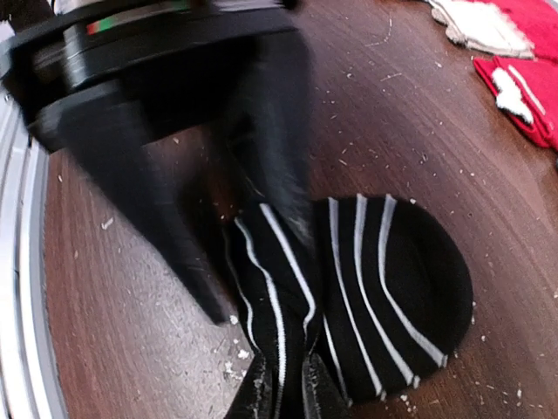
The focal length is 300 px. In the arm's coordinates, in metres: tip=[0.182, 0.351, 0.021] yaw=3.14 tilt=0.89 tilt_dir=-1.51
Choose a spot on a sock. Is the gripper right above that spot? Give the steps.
Sock: at (377, 305)
Spot straight below the gripper: (287, 366)
Error right in the picture ≈ 0.035 m
Error up in the picture ≈ 0.021 m
Picture right, in the arm's axes = (cos(yaw), sin(yaw)) = (cos(3.14), sin(3.14)) = (-1.000, 0.002)
Picture up, in the arm's axes = (-sin(yaw), cos(yaw)) = (-0.002, -1.000)
Move = error right · picture right + error up · picture up = 0.035 · (-1.000, 0.002) + 0.021 · (-0.002, -1.000) = (-0.035, -0.021) m
Target = tip + move = (0.182, 0.351) + (-0.035, -0.021) = (0.147, 0.330) m
Length of the move = √((-0.035)² + (-0.021)²) = 0.041 m
Lined up (within 0.02 m)? 0.041 ≥ 0.02, so no
